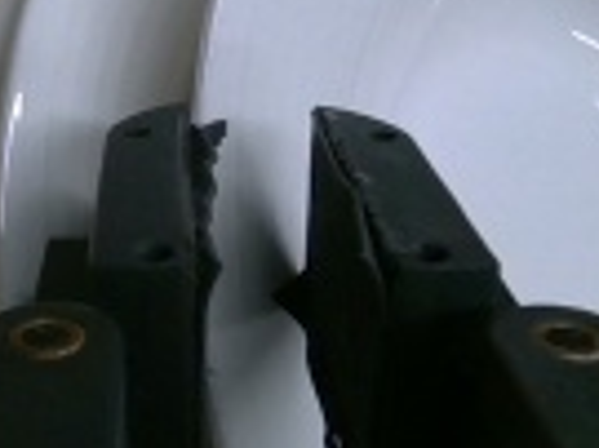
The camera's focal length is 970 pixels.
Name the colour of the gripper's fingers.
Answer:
Black
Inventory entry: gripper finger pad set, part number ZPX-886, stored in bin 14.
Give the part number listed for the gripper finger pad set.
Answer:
The part number is ZPX-886.
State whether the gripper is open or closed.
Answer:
Open
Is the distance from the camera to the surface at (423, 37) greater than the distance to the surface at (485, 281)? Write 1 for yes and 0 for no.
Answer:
1
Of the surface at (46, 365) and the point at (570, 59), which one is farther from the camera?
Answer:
the point at (570, 59)
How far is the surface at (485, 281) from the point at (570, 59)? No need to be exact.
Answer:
about 6 inches
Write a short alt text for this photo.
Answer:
Robot gripper above glossy white surfaces
